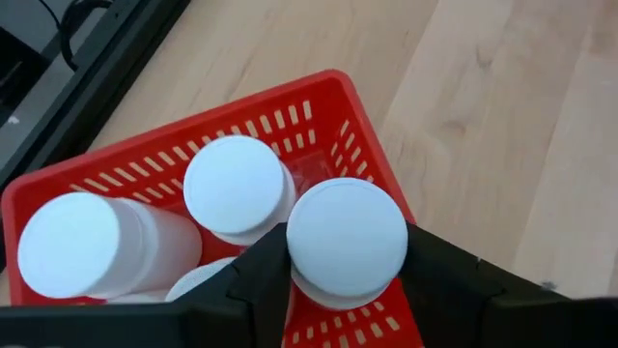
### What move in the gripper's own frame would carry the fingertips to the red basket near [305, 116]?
Left by 1.3 centimetres, then up by 3.0 centimetres, then forward by 6.1 centimetres.

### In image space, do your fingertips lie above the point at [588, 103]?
No.

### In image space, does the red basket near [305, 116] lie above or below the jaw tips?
Above.

